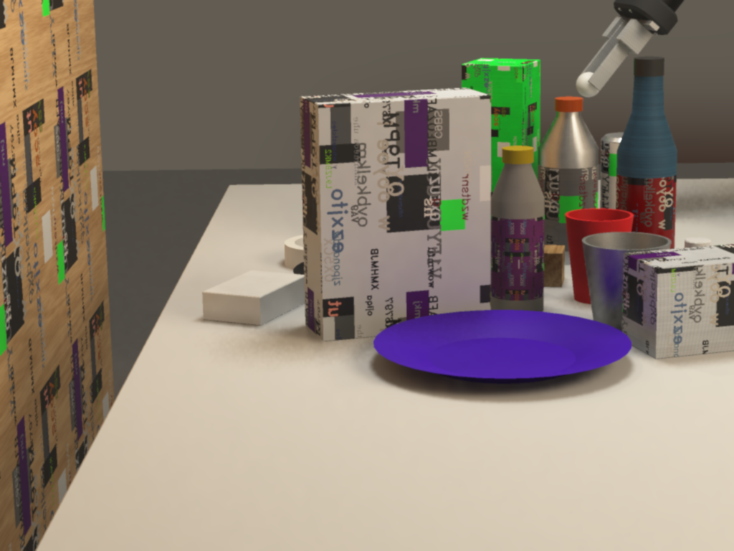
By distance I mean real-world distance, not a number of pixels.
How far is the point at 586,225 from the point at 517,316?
0.448 ft

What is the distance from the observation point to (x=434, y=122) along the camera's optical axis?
4.919 feet

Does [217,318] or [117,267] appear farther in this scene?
[117,267]

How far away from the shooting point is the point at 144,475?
1.175m

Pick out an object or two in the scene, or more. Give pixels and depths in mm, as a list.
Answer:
- box [394, 208]: 1505 mm
- bottle [567, 169]: 1779 mm

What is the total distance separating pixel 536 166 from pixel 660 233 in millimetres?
245

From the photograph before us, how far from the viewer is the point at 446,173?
4.964 ft

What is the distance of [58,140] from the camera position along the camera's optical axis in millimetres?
2029

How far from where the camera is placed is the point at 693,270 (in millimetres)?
1432

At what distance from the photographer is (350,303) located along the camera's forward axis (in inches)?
59.55

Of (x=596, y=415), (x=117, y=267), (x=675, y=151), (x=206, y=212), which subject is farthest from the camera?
(x=206, y=212)

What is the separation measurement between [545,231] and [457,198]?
308 mm

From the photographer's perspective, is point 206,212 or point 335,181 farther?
point 206,212

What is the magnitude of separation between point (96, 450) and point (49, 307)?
2.487 feet

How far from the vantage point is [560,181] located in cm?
178.4

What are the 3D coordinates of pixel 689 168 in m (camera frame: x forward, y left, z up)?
(6.062, -1.170, 0.389)

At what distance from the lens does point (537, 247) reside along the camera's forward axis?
1585 mm

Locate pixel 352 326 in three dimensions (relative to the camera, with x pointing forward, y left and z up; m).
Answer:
(1.518, 0.013, -0.046)
